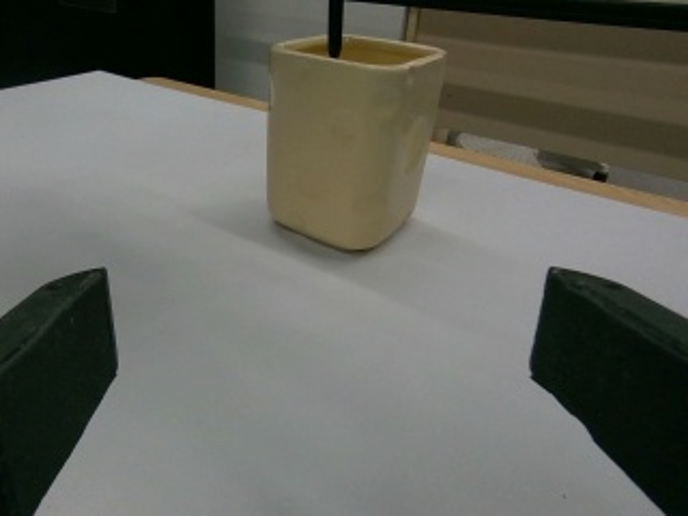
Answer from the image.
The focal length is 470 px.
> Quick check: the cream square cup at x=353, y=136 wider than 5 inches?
nope
